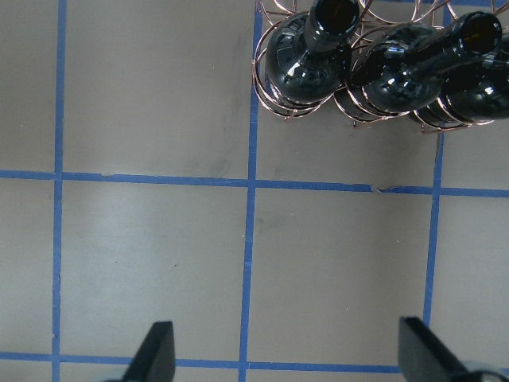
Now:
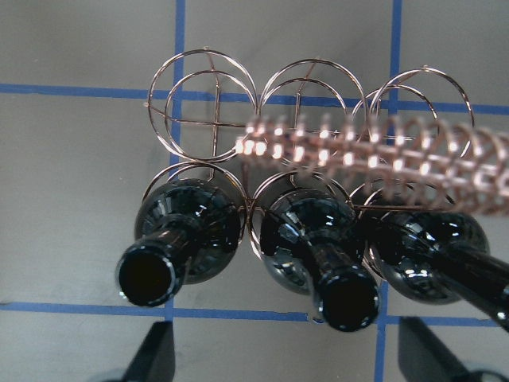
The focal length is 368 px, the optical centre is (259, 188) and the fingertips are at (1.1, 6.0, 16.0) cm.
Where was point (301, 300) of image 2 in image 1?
[367, 172]
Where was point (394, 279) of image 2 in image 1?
[474, 103]
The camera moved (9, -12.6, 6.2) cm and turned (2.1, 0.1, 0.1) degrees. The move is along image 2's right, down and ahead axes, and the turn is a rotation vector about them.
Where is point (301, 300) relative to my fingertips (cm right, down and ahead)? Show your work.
Match in image 1: (367, 172)
Lens distortion: small
Corrected for the turn = (367, 172) rotated by (-2.1, -0.1, -0.1) degrees = (366, 185)
Shift in y = 185 - 300 = -115 px
Pixels from centre = 185 - 188 = -3 px
Depth = (focal length × move down - pixels from centre × move ahead) / shift = (368 × (-12.6) - (-3) × 6.2) / (-115) = (-4636.8 - (-18.6)) / (-115) = -4618.2 / (-115) = 40.2 cm
Right of the camera = (x - centre x) × depth / focal length = (301 - 259) × 40.2 / 368 = 4.6 cm
Down from the camera = (y - centre y) × depth / focal length = (300 - 188) × 40.2 / 368 = 12.2 cm
Offset = (right, down, depth) - fingertips = (4.6, 12.2, 40.2) - (1.1, 6.0, 16.0) = (3.5, 6.2, 24.2) cm
Would closing now pinch that exact spot? no
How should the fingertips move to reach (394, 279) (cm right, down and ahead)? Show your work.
Match in image 1: (474, 103)
Lens distortion: small
Corrected for the turn = (474, 103) rotated by (-2.1, -0.1, -0.1) degrees = (471, 117)
Shift in y = 117 - 279 = -162 px
Pixels from centre = 117 - 188 = -71 px
Depth = (focal length × move down - pixels from centre × move ahead) / shift = (368 × (-12.6) - (-71) × 6.2) / (-162) = (-4636.8 - (-440.2)) / (-162) = -4196.6 / (-162) = 25.9 cm
Right of the camera = (x - centre x) × depth / focal length = (394 - 259) × 25.9 / 368 = 9.5 cm
Down from the camera = (y - centre y) × depth / focal length = (279 - 188) × 25.9 / 368 = 6.4 cm
Offset = (right, down, depth) - fingertips = (9.5, 6.4, 25.9) - (1.1, 6.0, 16.0) = (8.4, 0.4, 9.9) cm
Would closing now pinch that exact spot? no
